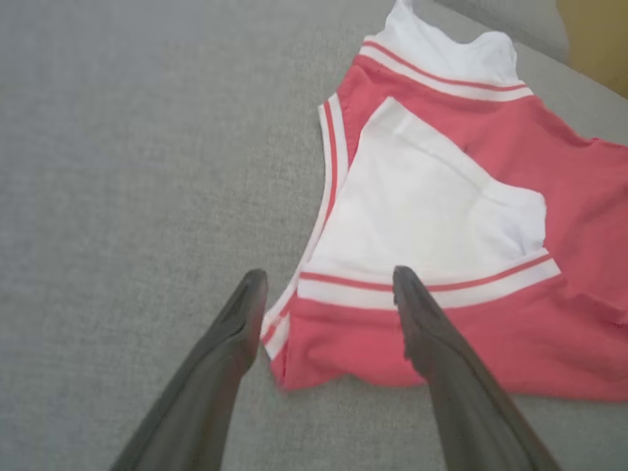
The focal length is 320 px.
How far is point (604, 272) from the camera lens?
0.222 metres

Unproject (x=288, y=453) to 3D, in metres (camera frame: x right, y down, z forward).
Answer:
(-0.012, 0.099, 0.140)

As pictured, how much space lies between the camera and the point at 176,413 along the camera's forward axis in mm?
57

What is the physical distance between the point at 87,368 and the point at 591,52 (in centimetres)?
87.8

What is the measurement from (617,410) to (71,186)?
356mm

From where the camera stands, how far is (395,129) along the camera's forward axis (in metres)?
0.205

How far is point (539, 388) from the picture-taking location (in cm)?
17.2

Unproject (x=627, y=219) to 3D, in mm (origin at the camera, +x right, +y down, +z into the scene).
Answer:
(268, -14, 253)

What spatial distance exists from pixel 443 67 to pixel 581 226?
16.2cm

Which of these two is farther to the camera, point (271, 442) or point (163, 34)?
point (163, 34)

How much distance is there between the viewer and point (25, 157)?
15.2 cm

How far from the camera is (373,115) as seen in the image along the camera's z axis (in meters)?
0.206

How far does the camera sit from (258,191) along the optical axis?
0.573 ft

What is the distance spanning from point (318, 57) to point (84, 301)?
209 mm

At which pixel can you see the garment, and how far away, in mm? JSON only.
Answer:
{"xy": [564, 216], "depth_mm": 224}

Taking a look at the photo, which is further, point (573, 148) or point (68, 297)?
point (573, 148)

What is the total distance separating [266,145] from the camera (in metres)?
0.187
